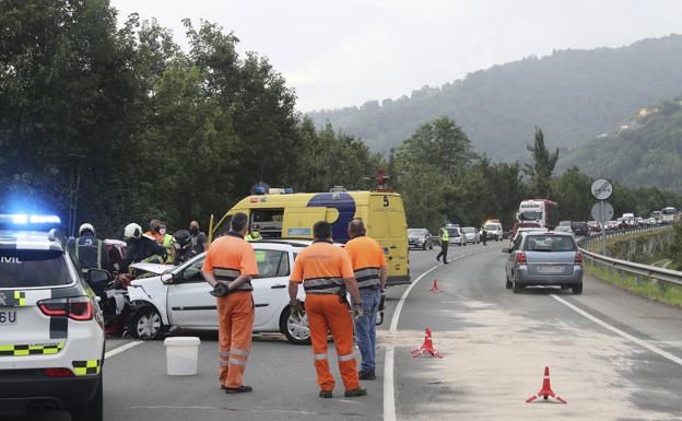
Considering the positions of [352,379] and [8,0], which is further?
[8,0]

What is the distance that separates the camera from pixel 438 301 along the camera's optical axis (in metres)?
23.1

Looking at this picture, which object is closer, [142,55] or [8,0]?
[8,0]

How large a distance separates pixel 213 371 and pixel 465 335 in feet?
17.2

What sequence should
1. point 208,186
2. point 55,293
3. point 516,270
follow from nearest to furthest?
point 55,293 < point 516,270 < point 208,186

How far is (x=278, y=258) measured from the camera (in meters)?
14.8

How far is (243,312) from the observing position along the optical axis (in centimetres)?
986

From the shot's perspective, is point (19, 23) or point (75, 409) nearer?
point (75, 409)

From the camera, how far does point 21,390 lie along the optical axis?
7.02 meters

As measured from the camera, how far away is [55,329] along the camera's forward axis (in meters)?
7.19

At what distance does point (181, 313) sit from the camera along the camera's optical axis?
14609mm

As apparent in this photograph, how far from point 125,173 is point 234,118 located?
1819 cm

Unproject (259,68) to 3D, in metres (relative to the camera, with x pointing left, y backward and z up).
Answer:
(4.30, -53.25, 7.51)

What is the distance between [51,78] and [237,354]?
68.7 ft

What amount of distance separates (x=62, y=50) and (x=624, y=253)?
47260 mm

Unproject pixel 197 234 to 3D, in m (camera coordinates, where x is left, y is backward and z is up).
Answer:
(3.36, -23.55, -0.56)

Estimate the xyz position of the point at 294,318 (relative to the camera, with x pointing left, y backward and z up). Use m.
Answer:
(0.66, -14.41, -1.55)

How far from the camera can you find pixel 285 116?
174 feet

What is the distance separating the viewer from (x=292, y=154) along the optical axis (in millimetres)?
52750

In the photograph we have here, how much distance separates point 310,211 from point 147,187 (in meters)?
20.2

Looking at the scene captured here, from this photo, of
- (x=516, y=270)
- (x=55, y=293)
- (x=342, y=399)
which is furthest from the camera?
(x=516, y=270)

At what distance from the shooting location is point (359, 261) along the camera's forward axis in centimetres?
1110

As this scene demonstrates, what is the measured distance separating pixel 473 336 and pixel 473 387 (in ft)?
16.9
